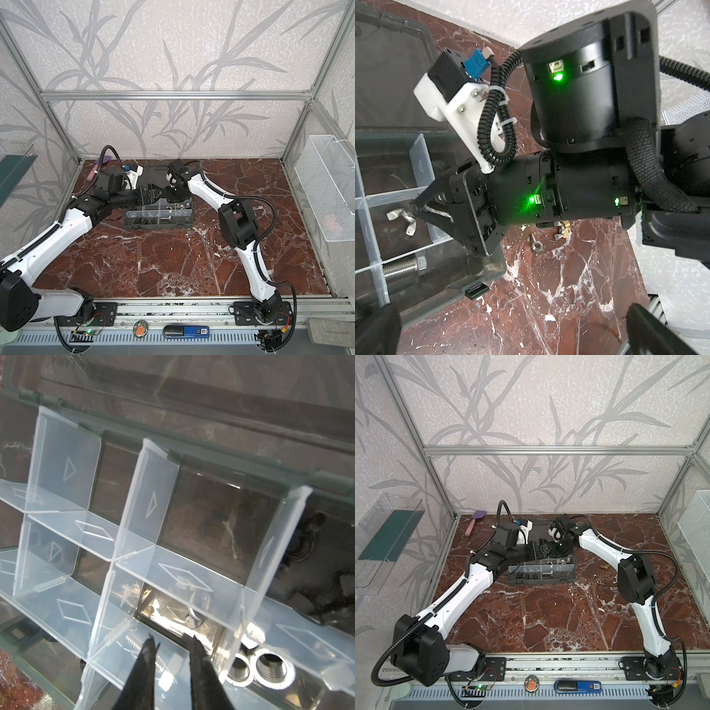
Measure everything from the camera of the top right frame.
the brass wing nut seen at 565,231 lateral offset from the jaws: right by 11.1 centimetres
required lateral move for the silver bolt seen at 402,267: left
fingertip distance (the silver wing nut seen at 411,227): 23.4 centimetres
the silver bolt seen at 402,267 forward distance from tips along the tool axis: 13.5 centimetres
